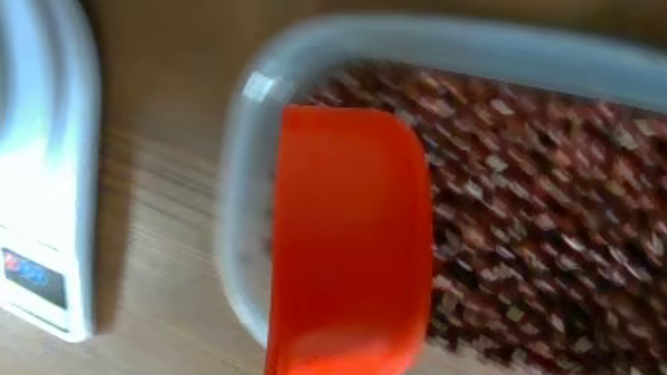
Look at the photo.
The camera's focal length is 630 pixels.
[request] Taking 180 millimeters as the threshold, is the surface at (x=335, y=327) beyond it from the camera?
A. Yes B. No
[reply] B. No
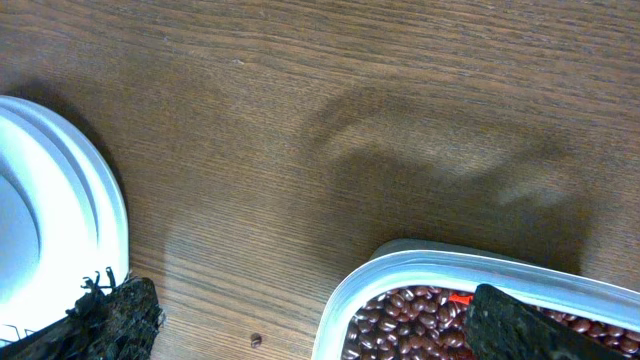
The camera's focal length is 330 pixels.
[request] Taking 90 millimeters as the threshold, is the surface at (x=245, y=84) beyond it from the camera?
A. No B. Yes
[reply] B. Yes
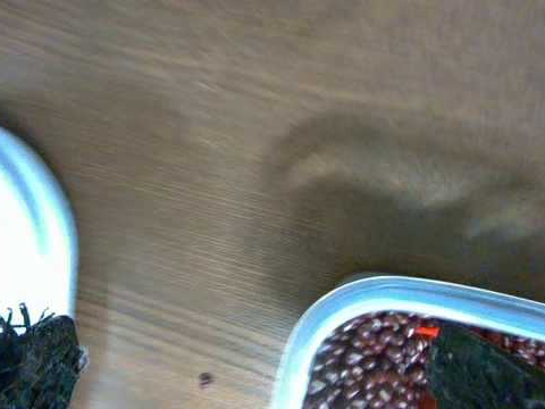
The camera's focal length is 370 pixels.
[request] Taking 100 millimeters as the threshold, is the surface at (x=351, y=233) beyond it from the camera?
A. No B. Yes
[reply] B. Yes
